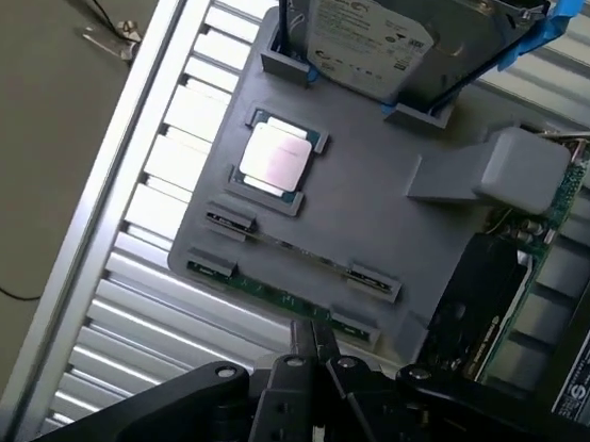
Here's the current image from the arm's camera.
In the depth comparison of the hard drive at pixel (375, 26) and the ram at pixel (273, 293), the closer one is the hard drive.
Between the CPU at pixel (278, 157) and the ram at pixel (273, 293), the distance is 3.8 inches.
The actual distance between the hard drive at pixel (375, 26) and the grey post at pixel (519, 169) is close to 3.6 inches.
